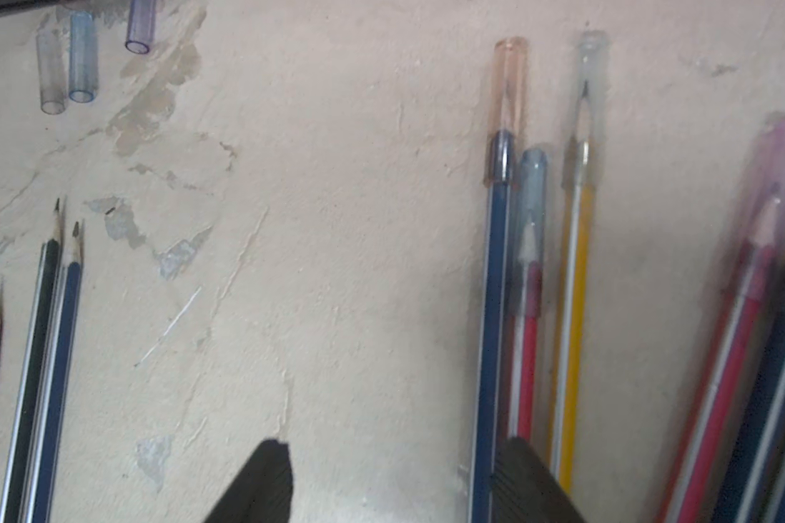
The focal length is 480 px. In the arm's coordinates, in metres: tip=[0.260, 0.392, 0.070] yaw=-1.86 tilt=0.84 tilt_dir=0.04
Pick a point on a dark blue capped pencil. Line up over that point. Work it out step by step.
Dark blue capped pencil: at (491, 295)
Spot straight below the gripper: (459, 439)
Gap right in the picture ≈ 0.014 m
Gap up in the picture ≈ 0.038 m
Picture right, in the arm's axes = (cos(yaw), sin(yaw)) = (cos(-1.86), sin(-1.86)) = (-0.285, -0.958)
Picture up, in the arm's axes = (-sin(yaw), cos(yaw)) = (0.958, -0.285)
Move = gap right × picture right + gap up × picture up = 0.014 × (-0.285, -0.958) + 0.038 × (0.958, -0.285) = (0.032, -0.024) m
New position = tip + move = (0.260, 0.392) + (0.032, -0.024) = (0.292, 0.368) m
Length of the move = √(0.032² + (-0.024)²) = 0.040 m
Already lined up (within 0.02 m)? 0.040 ≥ 0.02, so no
